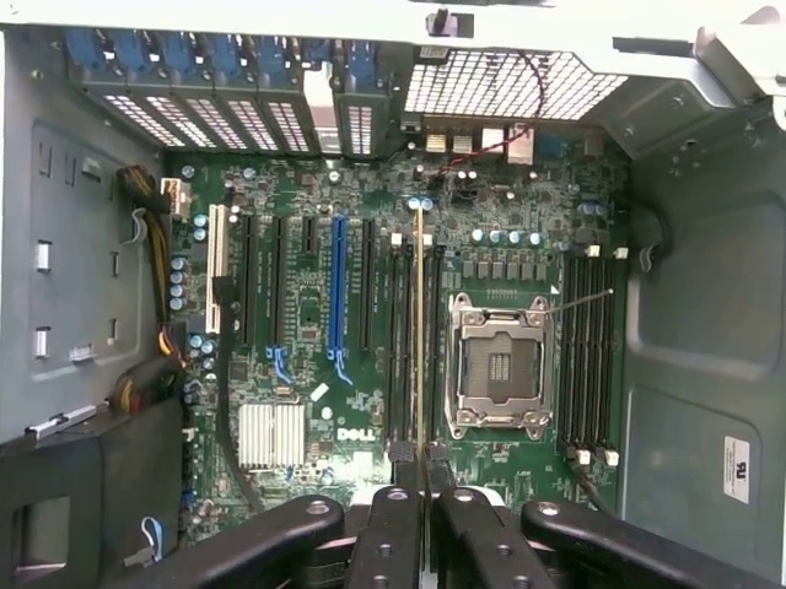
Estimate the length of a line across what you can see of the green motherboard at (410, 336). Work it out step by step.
Actual span ≈ 30.4 cm
Edges: (189, 347), (622, 327)
Span in pixels = √((622 − 189)² + (347 − 327)²) = 433 px
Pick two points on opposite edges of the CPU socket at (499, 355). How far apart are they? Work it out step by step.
Actual span ≈ 8.4 cm
Edges: (498, 427), (500, 308)
Span in pixels = √((500 − 498)² + (427 − 308)²) = 119 px
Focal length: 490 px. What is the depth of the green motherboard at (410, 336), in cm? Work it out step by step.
Distance from the camera = focal length × actual span ÷ span in pixels = 490 × 30.4 ÷ 433 = 34.4 cm
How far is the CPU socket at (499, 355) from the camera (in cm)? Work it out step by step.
Distance from the camera = focal length × actual span ÷ span in pixels = 490 × 8.4 ÷ 119 = 34.6 cm
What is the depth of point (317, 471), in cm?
33.7
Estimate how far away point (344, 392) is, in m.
0.34
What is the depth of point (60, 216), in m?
0.22
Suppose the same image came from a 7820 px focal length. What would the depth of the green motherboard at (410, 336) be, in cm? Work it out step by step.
Distance from the camera = focal length × actual span ÷ span in pixels = 7820 × 30.4 ÷ 433 = 549.0 cm
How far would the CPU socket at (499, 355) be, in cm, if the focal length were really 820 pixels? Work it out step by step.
Distance from the camera = focal length × actual span ÷ span in pixels = 820 × 8.4 ÷ 119 = 57.9 cm
